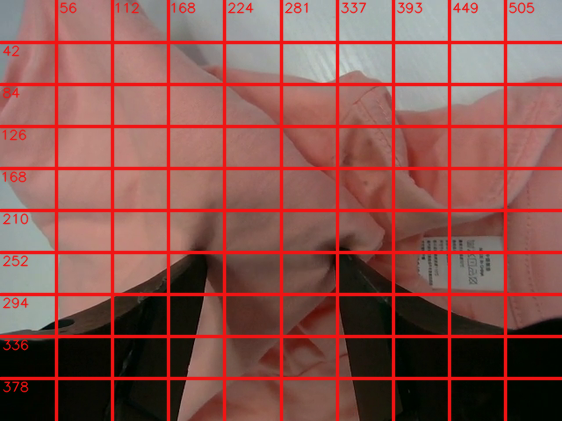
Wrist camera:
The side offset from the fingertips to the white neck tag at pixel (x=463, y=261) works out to 8.7 cm to the right.
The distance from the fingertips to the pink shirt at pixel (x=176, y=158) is 5.6 cm.
